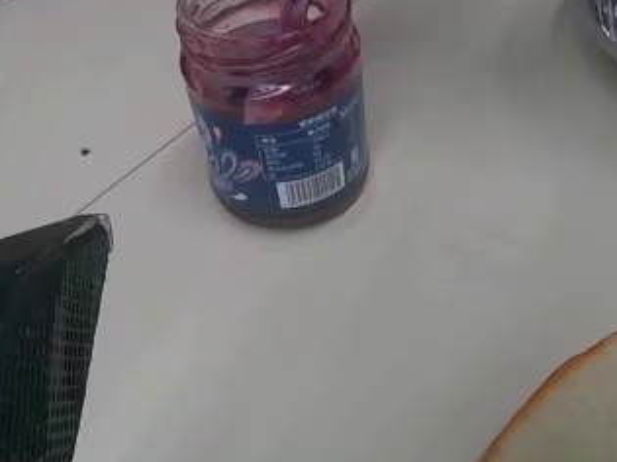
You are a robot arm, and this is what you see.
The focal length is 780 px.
Prompt: Based on this photo, what's the distance between the surface at 382,163 and the surface at 281,275? In metres, please. Round it.
Response: about 0.06 m

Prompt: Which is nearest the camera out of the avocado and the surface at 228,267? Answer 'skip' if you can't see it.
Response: skip

Prompt: Given the surface at 12,67 and the surface at 314,255, return the one closer to the camera.
Response: the surface at 314,255

Prompt: What's the distance to the jam from the camera position? In metres, please. Round it. Answer 'skip' if you can't see it.
Response: about 0.22 m

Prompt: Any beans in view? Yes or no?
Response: no

